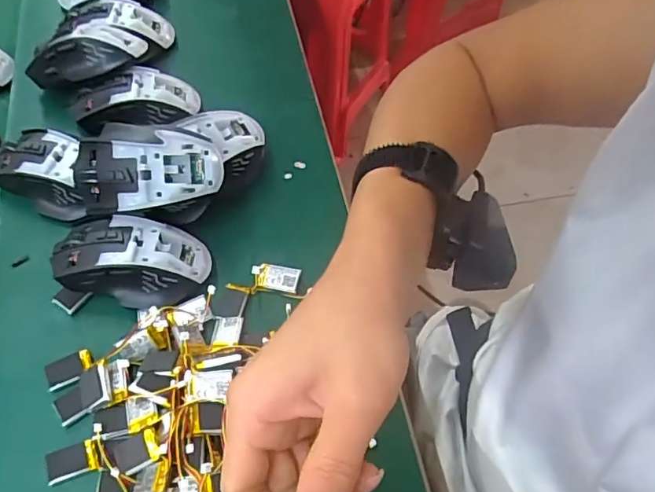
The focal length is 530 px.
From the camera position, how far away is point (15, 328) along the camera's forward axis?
0.377 m

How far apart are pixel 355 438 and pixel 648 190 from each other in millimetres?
211

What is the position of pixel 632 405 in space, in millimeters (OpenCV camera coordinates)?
(176, 94, 321)

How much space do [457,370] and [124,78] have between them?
0.406 metres

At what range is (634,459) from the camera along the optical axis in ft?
1.056

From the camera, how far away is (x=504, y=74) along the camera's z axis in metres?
0.359

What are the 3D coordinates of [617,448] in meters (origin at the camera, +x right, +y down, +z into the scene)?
(0.176, 0.125, 0.333)

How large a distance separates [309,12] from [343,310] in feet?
3.493

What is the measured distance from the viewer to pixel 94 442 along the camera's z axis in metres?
0.329

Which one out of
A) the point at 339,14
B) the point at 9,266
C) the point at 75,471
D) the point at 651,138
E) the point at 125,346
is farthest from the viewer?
the point at 339,14

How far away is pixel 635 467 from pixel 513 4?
2.085 metres

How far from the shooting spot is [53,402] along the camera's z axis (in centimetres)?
33.9

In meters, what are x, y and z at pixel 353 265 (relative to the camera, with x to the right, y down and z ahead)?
(0.011, 0.009, 0.242)

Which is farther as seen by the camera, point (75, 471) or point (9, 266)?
point (9, 266)

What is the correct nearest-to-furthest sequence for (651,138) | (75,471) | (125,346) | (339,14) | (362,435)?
(362,435), (651,138), (75,471), (125,346), (339,14)

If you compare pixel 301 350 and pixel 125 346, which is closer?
pixel 301 350

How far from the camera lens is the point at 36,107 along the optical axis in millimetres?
505

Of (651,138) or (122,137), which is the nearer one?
(651,138)

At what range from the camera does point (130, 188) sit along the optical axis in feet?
1.253

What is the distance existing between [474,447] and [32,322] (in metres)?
0.351

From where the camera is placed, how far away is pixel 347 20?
121.8cm

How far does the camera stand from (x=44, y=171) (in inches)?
16.23

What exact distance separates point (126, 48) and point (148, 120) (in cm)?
7.2
